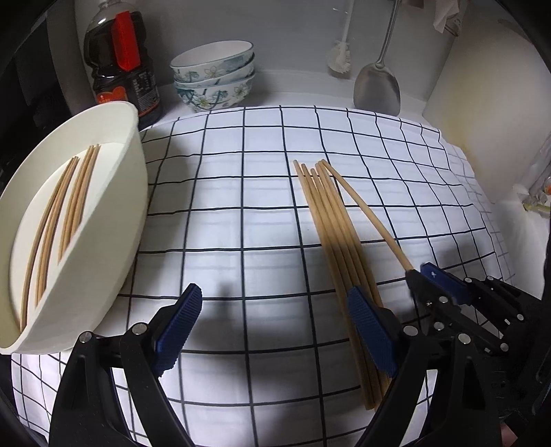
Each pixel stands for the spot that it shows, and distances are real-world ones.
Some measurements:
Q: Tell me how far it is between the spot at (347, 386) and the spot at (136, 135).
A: They're about 0.239 meters apart.
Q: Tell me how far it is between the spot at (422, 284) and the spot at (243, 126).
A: They're about 0.246 meters apart.
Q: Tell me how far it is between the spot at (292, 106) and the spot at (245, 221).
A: They're about 0.178 meters apart.
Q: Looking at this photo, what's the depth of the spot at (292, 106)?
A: It's 0.245 meters away.
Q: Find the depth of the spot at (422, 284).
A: Somewhere near 0.133 meters.
